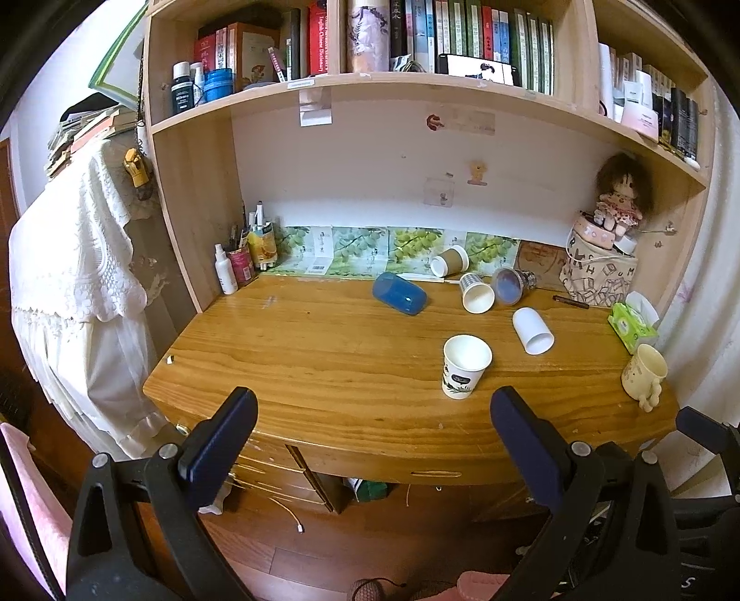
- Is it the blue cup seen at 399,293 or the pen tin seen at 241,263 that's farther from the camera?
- The pen tin
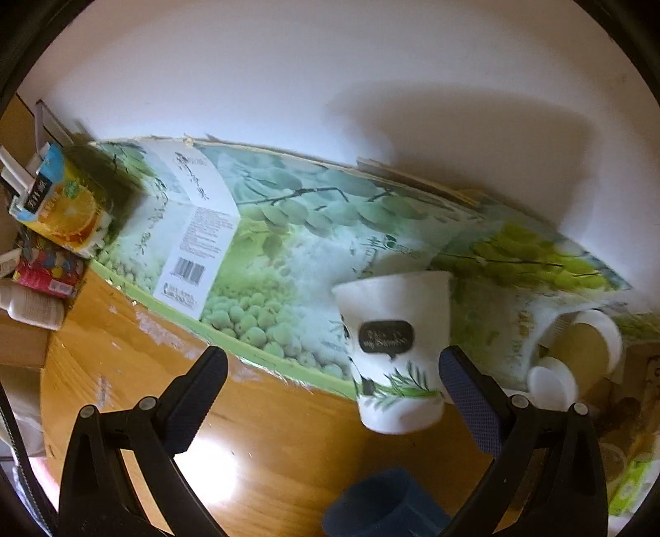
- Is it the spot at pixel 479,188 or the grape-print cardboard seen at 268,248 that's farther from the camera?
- The grape-print cardboard seen at 268,248
